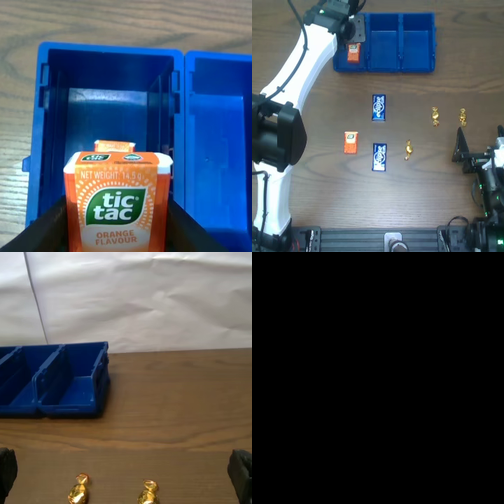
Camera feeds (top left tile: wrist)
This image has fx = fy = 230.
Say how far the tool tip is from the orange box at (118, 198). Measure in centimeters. around 2 cm
